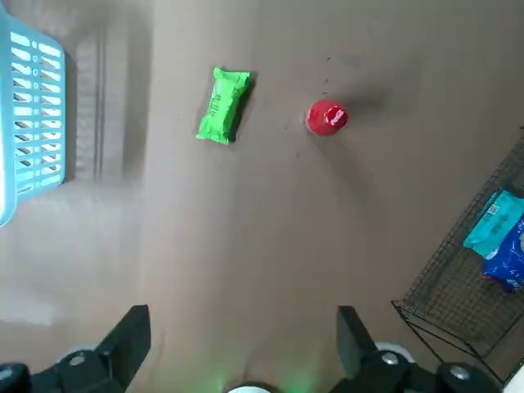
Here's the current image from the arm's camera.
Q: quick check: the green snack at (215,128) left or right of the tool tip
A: left
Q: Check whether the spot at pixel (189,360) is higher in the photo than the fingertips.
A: no
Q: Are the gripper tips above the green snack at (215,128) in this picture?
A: no
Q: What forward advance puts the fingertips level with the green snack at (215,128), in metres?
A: 0.394 metres
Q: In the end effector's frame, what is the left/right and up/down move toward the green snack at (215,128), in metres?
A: left: 0.072 metres, up: 0.126 metres
